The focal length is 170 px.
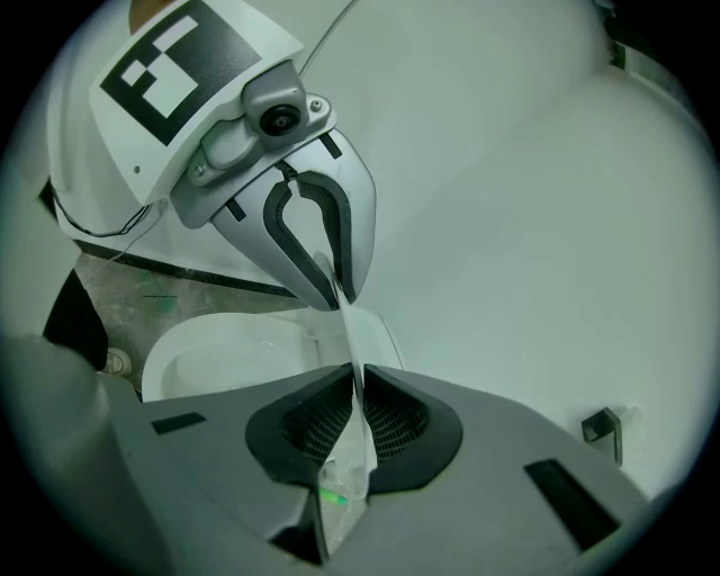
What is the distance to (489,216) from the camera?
1.723ft

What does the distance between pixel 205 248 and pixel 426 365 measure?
1025 mm

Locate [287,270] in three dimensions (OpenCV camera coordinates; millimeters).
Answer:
(-46, -9, 103)

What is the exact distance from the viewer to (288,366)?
381 millimetres

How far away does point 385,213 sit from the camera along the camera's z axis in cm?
72.2

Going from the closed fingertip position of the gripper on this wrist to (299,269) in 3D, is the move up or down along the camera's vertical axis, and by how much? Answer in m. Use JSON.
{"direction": "up", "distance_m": 0.063}

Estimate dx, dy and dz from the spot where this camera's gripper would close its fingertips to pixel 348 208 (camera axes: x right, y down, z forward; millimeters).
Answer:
(0, -98, -10)

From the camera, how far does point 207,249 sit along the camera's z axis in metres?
0.569

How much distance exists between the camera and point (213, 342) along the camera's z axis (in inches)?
12.21

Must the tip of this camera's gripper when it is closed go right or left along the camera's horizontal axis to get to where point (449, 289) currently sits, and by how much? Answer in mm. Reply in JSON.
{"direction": "right", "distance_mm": 345}

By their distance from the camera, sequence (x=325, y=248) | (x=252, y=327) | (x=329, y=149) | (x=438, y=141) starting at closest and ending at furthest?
1. (x=329, y=149)
2. (x=252, y=327)
3. (x=438, y=141)
4. (x=325, y=248)

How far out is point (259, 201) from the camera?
82 millimetres

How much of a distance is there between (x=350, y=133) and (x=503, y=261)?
2.115 feet

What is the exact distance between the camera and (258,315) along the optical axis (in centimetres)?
40.6

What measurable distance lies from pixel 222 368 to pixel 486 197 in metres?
0.997

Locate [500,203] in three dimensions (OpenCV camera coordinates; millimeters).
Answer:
(525, -307, 499)

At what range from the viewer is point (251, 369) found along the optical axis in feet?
1.086

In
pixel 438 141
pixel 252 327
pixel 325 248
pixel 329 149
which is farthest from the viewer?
pixel 325 248

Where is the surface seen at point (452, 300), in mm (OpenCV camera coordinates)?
(344, 61, 588)

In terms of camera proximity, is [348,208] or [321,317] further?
[321,317]

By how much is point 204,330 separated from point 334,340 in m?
0.336

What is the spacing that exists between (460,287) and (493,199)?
37.1 cm

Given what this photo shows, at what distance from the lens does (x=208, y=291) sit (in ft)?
2.195

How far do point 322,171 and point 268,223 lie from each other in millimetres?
43

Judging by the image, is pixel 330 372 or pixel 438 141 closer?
pixel 330 372

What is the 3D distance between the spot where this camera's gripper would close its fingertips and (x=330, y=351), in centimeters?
39.1

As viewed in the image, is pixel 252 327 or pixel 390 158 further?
pixel 390 158
